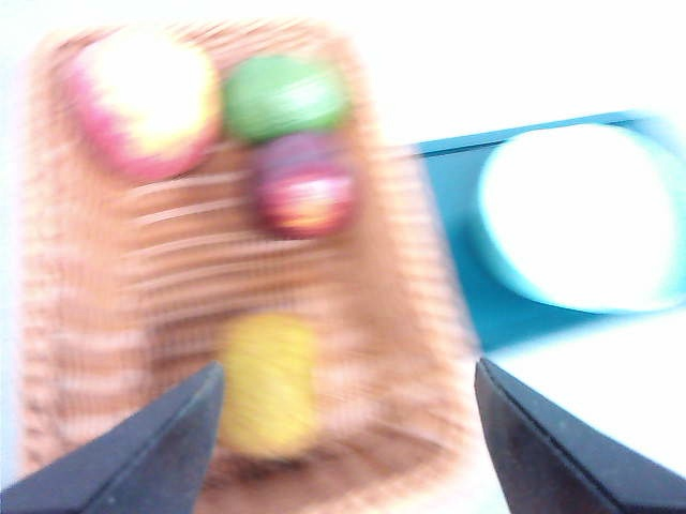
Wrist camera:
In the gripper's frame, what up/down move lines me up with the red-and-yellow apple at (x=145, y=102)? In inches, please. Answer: 2.3 in up
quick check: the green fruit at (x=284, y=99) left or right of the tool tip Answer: left
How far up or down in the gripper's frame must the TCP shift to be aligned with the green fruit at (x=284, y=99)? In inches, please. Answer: 2.3 in up
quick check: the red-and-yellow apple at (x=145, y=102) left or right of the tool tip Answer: left
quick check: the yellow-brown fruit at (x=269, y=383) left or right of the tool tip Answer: left
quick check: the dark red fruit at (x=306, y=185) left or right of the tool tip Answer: left
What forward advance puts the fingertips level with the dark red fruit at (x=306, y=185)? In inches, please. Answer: approx. 5.9 in
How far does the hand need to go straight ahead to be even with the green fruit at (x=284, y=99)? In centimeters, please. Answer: approx. 18.8 cm
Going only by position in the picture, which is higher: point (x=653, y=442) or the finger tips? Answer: the finger tips
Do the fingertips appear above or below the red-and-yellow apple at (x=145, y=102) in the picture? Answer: below
